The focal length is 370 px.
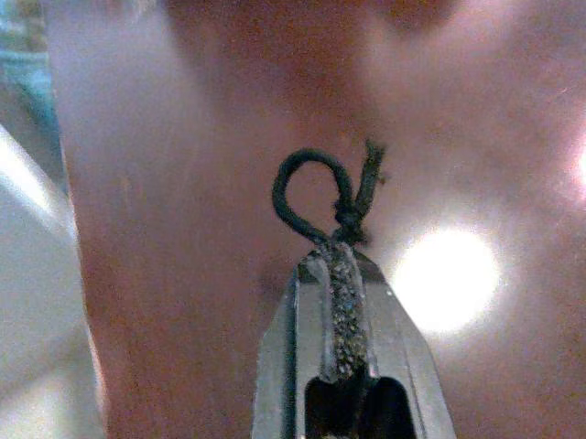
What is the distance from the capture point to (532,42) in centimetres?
18.2

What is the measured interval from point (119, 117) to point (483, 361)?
7.54 inches

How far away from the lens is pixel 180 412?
95 mm

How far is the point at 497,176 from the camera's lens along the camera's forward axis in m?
0.133

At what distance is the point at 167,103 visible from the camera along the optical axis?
0.195 meters

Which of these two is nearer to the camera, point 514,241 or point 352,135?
point 514,241

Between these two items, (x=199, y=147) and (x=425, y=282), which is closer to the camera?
(x=425, y=282)

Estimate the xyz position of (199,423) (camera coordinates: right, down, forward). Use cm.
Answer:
(-2.4, 5.2, 9.2)

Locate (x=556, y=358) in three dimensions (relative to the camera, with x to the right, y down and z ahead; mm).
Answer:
(68, 37, 97)

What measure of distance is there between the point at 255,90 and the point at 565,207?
14.2 cm

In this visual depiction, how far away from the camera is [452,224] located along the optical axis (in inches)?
4.91

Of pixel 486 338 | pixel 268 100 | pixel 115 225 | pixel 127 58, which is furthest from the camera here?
pixel 127 58

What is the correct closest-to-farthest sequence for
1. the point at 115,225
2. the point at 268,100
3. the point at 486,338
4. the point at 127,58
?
the point at 486,338, the point at 115,225, the point at 268,100, the point at 127,58

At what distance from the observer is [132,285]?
12.3 centimetres

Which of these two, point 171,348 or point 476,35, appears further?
point 476,35

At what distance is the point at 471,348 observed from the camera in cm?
10.0

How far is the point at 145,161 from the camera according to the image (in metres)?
0.166

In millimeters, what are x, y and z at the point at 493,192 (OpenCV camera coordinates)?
(69, -8, 130)

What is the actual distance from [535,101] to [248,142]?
12.1cm

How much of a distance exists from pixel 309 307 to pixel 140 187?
0.107 meters

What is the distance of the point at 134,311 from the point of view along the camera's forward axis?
11.7 centimetres

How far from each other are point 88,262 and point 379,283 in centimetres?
10.5

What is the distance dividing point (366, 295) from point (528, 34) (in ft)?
0.603
